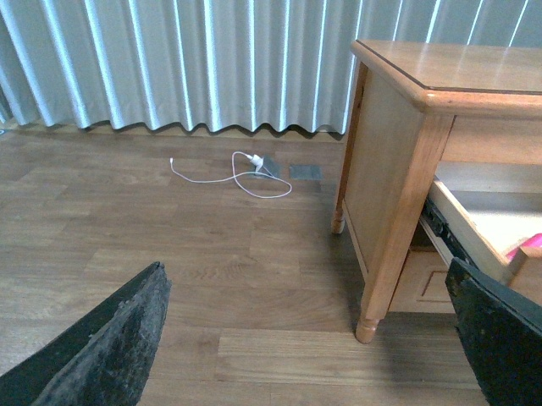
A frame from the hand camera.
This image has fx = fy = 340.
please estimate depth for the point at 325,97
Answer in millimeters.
1473

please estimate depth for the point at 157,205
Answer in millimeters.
1085

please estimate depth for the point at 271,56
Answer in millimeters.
1402

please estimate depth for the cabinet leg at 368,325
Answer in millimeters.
651

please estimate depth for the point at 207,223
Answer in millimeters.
1016

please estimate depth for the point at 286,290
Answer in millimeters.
809

